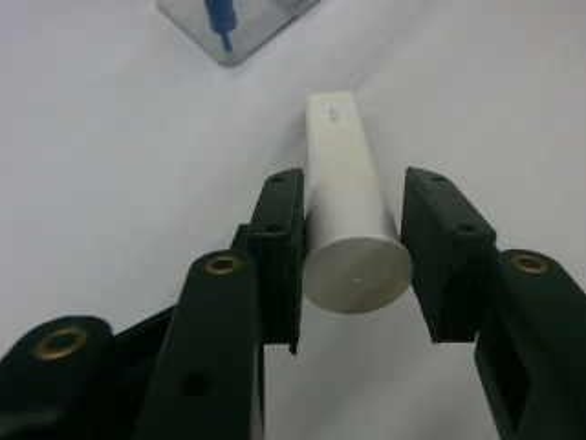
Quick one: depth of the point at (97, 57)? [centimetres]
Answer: 19.4 cm.
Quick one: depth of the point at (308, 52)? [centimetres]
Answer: 18.3 cm.
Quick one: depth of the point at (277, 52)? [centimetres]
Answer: 18.5 cm.
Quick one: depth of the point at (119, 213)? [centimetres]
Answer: 16.8 cm.
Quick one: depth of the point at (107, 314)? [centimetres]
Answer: 15.5 cm.
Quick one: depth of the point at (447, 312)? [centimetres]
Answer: 7.6 cm.
